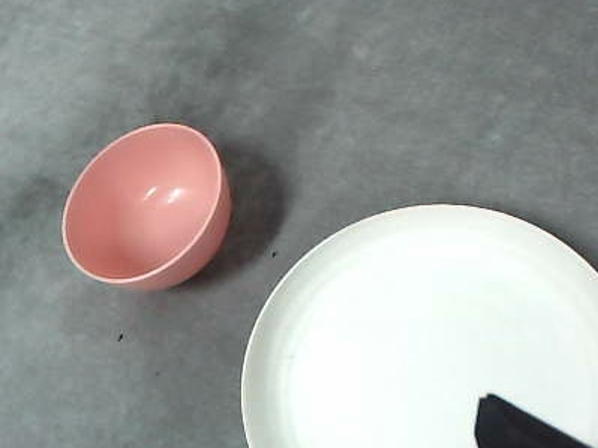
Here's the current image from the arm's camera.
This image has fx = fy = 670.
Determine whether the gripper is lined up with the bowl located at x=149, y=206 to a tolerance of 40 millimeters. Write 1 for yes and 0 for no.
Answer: 0
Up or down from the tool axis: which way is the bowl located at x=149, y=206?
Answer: Down.
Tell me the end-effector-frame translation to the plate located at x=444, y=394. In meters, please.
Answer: Right by 0.115 meters, down by 0.129 meters, forward by 0.207 meters.
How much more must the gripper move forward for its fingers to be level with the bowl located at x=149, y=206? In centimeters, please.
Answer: 37.1 centimeters.
